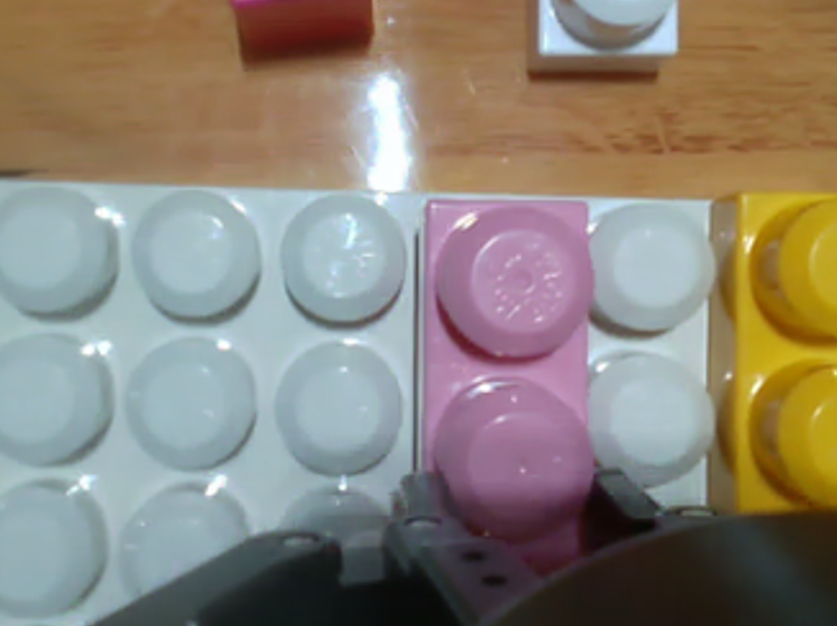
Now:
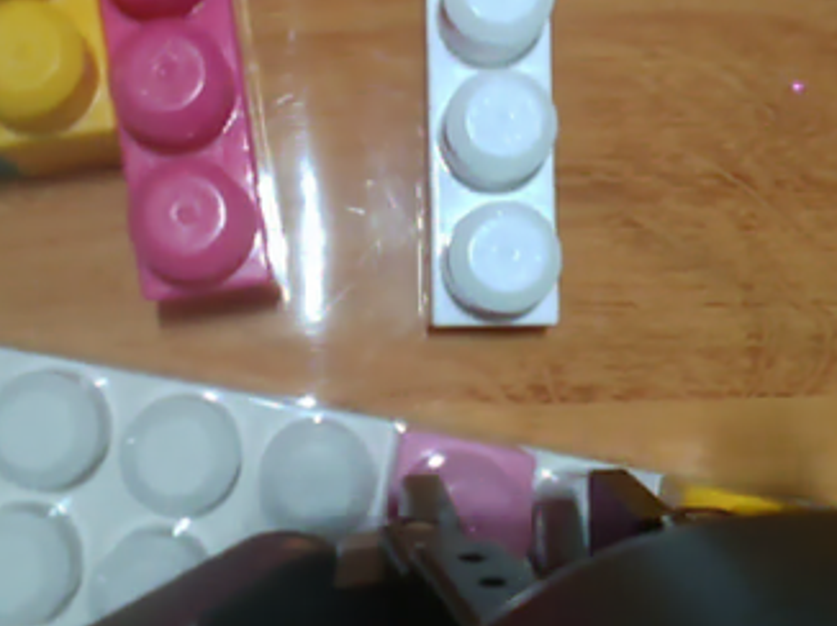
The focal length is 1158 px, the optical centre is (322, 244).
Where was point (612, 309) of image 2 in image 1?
[730, 53]
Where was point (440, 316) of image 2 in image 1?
[547, 46]
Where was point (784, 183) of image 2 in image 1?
out of view
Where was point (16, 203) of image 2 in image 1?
out of view
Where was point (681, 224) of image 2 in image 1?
out of view
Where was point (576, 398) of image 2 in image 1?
[688, 148]
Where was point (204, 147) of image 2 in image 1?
out of view
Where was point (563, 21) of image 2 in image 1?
out of view
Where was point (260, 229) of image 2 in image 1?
out of view
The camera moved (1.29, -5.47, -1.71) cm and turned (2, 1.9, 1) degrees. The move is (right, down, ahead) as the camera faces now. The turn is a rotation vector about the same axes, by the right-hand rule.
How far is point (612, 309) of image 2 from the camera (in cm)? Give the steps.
Match in image 1: (730, 53)
Lens distortion: small
With the camera's turn undone = (730, 53) rotated by (-2, -1.9, -1) degrees = (682, 90)
Shift in y = 90 − 309 = -219 px
Pixels from centre = 90 − 244 = -154 px
Depth = (focal length × move down − pixels from centre × move ahead) / shift = (1158 × (-5.47) − (-154) × (-1.71)) / (-219) = (-6334.26 − 263.34) / (-219) = -6597.6 / (-219) = 30.1 cm
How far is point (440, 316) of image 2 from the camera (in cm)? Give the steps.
Match in image 1: (547, 46)
Lens distortion: small
With the camera's turn undone = (547, 46) rotated by (-2, -1.9, -1) degrees = (503, 85)
Shift in y = 85 − 316 = -231 px
Pixels from centre = 85 − 244 = -159 px
Depth = (focal length × move down − pixels from centre × move ahead) / shift = (1158 × (-5.47) − (-159) × (-1.71)) / (-231) = (-6334.26 − 271.89) / (-231) = -6606.15 / (-231) = 28.6 cm
